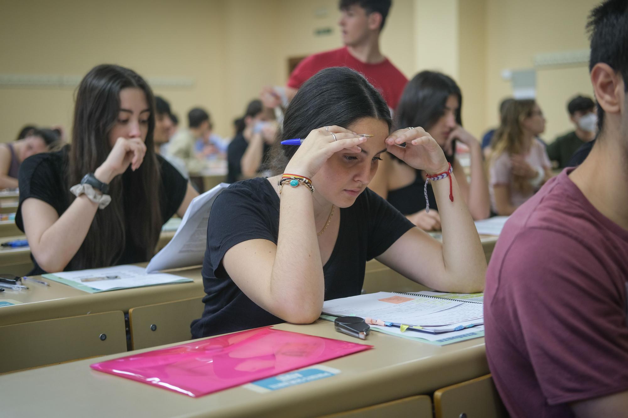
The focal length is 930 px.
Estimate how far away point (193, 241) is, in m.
1.840
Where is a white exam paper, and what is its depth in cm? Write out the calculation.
Pixel: (123, 274)
Edges: (47, 275), (190, 280)
Size in pixels = √((190 - 47)² + (280 - 275)²) = 143 px
True size ≈ 27.5 cm
Depth = focal length · true size / size in pixels = 930 · 27.5 / 143 = 178.8 cm
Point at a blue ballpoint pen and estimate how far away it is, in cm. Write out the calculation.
Pixel: (301, 140)
Edges: (281, 142), (373, 135)
Size in pixels = √((373 - 281)² + (142 - 135)²) = 92 px
True size ≈ 15.1 cm
Depth = focal length · true size / size in pixels = 930 · 15.1 / 92 = 152.6 cm
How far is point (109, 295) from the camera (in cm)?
165.1
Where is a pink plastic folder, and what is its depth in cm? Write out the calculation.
Pixel: (228, 359)
Edges: (94, 369), (371, 347)
Size in pixels = √((371 - 94)² + (369 - 347)²) = 278 px
True size ≈ 36.7 cm
Depth = focal length · true size / size in pixels = 930 · 36.7 / 278 = 122.8 cm
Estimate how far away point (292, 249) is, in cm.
140.1
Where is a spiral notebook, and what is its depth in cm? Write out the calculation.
Pixel: (413, 309)
Edges: (322, 305), (482, 313)
Size in pixels = √((482 - 322)² + (313 - 305)²) = 160 px
True size ≈ 24.7 cm
Depth = focal length · true size / size in pixels = 930 · 24.7 / 160 = 143.6 cm
